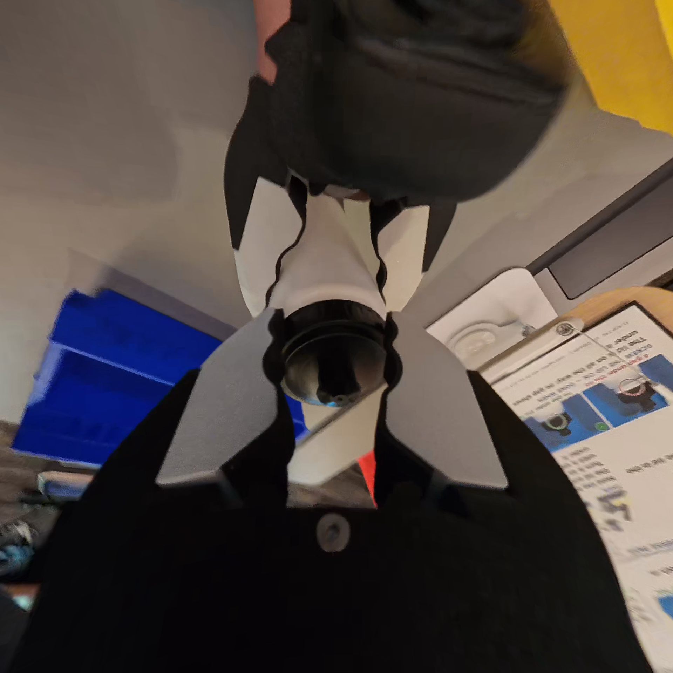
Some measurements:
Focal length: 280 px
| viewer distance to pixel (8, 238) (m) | 0.273 |
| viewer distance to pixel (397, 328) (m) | 0.112 |
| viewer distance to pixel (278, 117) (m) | 0.107 |
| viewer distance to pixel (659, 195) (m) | 0.322 |
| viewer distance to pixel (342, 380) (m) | 0.131 |
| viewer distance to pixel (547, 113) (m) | 0.046 |
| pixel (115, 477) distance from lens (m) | 0.060 |
